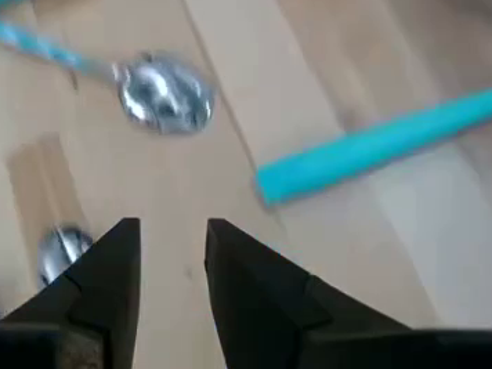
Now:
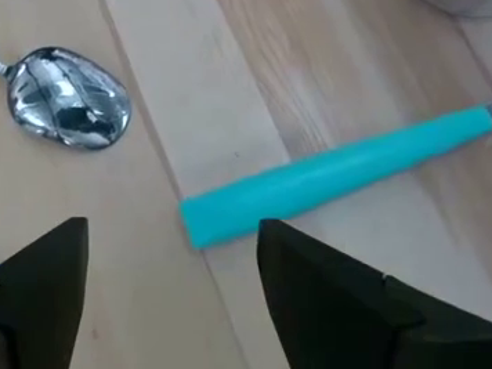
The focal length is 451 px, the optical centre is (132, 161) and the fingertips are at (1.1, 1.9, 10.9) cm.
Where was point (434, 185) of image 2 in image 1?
[471, 150]
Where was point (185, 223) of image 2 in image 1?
[259, 186]
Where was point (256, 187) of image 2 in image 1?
[315, 157]
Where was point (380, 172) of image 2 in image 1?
[420, 142]
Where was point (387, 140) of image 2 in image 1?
[425, 115]
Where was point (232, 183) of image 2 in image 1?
[295, 154]
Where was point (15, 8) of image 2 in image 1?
[122, 29]
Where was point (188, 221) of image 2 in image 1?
[261, 185]
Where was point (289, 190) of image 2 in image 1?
[343, 158]
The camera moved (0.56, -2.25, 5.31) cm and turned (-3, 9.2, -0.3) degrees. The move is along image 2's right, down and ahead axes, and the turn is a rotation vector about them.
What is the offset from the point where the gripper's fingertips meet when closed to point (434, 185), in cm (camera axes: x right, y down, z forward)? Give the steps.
Match in image 1: (471, 150)
Lens distortion: small
With the camera's turn undone = (471, 150) rotated by (3, -9.2, 0.3) degrees = (370, 130)
Disparity in x = 370 - 434 = -64 px
Pixels from centre = 370 - 132 = 238 px
Depth = (focal length * move right - pixels from centre * move ahead) / disparity = (451 * 0.56 - 238 * 5.31) / (-64) = (252.56 - 1263.78) / (-64) = -1011.22 / (-64) = 15.8 cm
Right of the camera = (x - centre x) * depth / focal length = (434 - 132) * 15.8 / 451 = 10.6 cm
Down from the camera = (y - centre y) * depth / focal length = (185 - 161) * 15.8 / 451 = 0.8 cm
Offset = (right, down, depth) - fingertips = (10.6, 0.8, 15.8) - (1.1, 1.9, 10.9) = (9.5, -1.1, 4.9) cm
Between the fingers? no
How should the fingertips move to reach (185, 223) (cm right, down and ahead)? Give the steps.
Match in image 1: (259, 186)
Lens distortion: small
With the camera's turn undone = (259, 186) rotated by (3, -9.2, 0.3) degrees = (183, 162)
Disparity in y = 162 - 223 = -61 px
Pixels from centre = 162 - 161 = 1 px
Depth = (focal length * move down - pixels from centre * move ahead) / disparity = (451 * (-2.25) - 1 * 5.31) / (-61) = (-1014.75 - 5.31) / (-61) = -1020.06 / (-61) = 16.7 cm
Right of the camera = (x - centre x) * depth / focal length = (185 - 132) * 16.7 / 451 = 2.0 cm
Down from the camera = (y - centre y) * depth / focal length = (223 - 161) * 16.7 / 451 = 2.3 cm
Offset = (right, down, depth) - fingertips = (2.0, 2.3, 16.7) - (1.1, 1.9, 10.9) = (0.9, 0.4, 5.8) cm
Between the fingers? no
